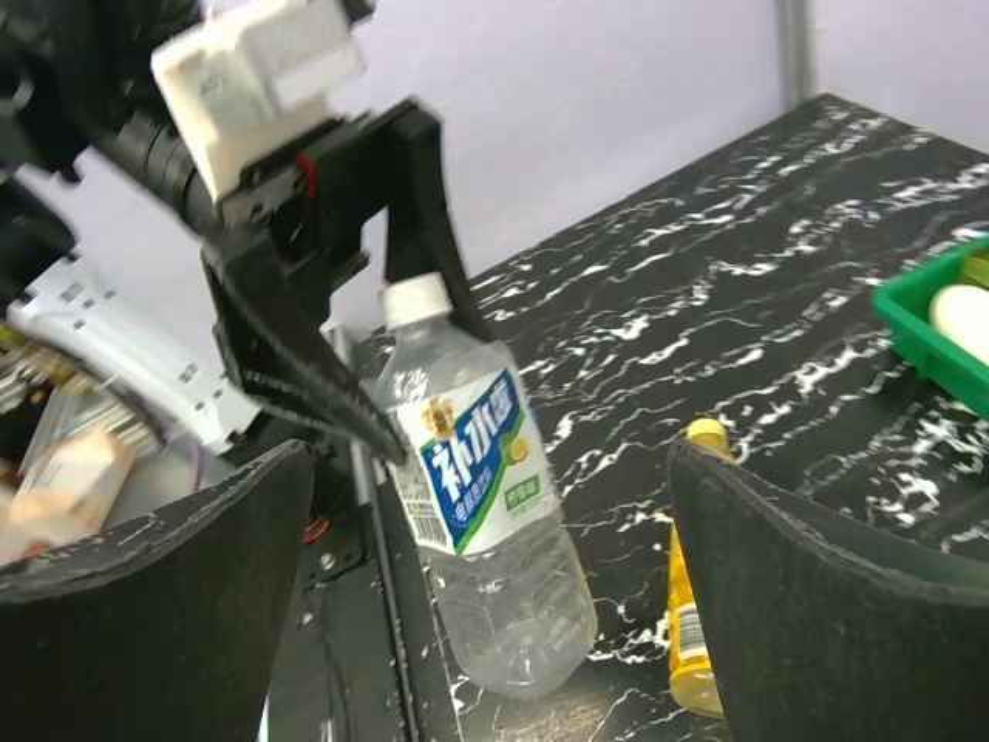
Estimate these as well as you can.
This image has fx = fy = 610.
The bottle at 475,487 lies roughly 4.4 in from the fingertips.
